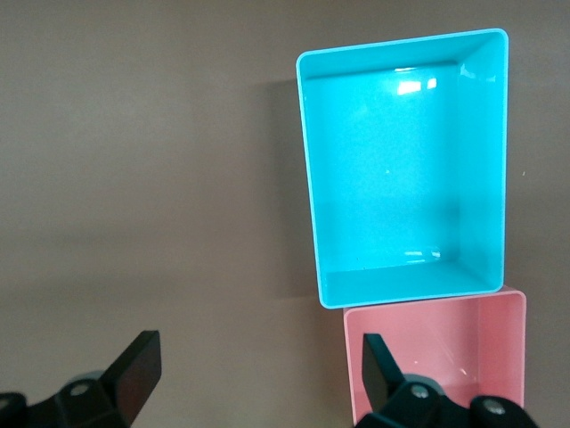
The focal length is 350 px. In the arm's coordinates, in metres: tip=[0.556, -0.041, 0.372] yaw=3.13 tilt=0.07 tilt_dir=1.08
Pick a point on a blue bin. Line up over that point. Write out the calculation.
Blue bin: pixel (404, 116)
Spot straight below the gripper: (286, 209)
Gap right in the picture ≈ 0.175 m
Gap up in the picture ≈ 0.137 m
Picture right, in the arm's axes = (cos(yaw), sin(yaw)) = (cos(3.13), sin(3.13)) = (-1.000, 0.012)
Picture up, in the arm's axes = (-sin(yaw), cos(yaw)) = (-0.012, -1.000)
Move = gap right × picture right + gap up × picture up = 0.175 × (-1.000, 0.012) + 0.137 × (-0.012, -1.000) = (-0.177, -0.135) m
Target = tip + move = (0.556, -0.041) + (-0.177, -0.135) = (0.379, -0.176) m
Length of the move = √((-0.177)² + (-0.135)²) = 0.223 m
Lined up before the move (within 0.02 m)? 0.223 ≥ 0.02, so no
